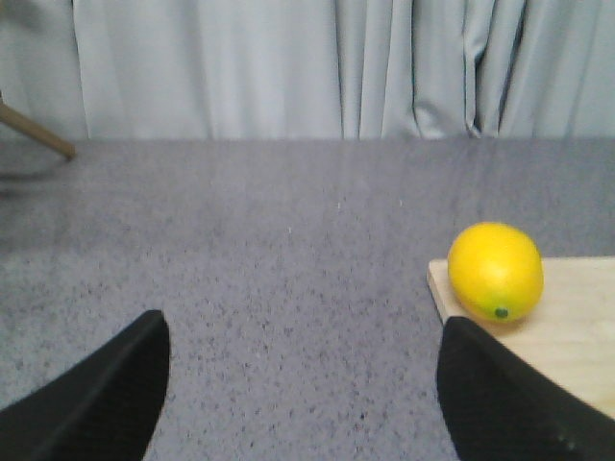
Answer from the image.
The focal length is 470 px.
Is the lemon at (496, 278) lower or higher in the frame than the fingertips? In the frame, the lemon at (496, 278) appears higher than the fingertips.
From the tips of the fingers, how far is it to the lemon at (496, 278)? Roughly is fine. Estimated at 24 centimetres.
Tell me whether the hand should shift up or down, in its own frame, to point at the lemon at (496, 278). It's down.
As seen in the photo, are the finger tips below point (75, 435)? No.
